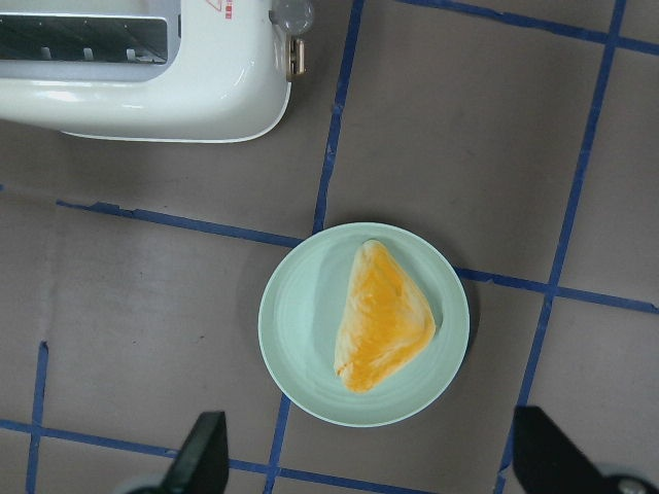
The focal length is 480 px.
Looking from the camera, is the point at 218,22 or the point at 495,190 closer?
the point at 218,22

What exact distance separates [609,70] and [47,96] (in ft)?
1.51

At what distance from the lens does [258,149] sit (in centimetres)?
44.7

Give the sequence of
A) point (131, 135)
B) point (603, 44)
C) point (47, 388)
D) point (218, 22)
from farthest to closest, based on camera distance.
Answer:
1. point (47, 388)
2. point (603, 44)
3. point (131, 135)
4. point (218, 22)

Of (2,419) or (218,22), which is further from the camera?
(2,419)

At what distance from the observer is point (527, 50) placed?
43.8 cm

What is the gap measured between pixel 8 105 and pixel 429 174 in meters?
0.33

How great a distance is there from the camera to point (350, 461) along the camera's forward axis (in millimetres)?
492

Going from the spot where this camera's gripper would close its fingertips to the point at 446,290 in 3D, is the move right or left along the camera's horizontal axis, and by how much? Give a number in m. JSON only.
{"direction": "right", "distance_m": 0.095}

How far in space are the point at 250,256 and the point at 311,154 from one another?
11.4cm

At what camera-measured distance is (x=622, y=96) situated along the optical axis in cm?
44.5

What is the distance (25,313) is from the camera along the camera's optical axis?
46.3 centimetres

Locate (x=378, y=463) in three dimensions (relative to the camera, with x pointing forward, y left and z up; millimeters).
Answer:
(493, -44, -228)

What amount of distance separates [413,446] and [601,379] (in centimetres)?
20.4

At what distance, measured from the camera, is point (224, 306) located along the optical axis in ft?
1.53

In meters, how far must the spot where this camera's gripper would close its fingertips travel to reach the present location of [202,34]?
0.24

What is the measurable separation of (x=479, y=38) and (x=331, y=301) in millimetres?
281

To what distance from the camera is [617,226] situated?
1.519 feet

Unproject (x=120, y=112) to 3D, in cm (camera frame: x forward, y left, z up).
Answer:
(29.3, 13.3, 8.1)

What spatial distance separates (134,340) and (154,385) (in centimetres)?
5.1

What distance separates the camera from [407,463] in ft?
1.62

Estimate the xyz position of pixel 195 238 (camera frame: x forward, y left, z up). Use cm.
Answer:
(45.7, 13.5, 0.5)

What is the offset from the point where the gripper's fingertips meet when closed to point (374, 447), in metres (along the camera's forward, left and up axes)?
(0.331, -0.029, -0.150)

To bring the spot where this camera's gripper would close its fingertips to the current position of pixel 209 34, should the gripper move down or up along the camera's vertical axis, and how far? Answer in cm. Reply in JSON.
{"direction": "up", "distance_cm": 18.3}

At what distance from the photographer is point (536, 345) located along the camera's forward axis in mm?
478

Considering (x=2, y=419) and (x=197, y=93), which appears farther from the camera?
(x=2, y=419)

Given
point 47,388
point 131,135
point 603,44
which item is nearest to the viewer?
point 131,135
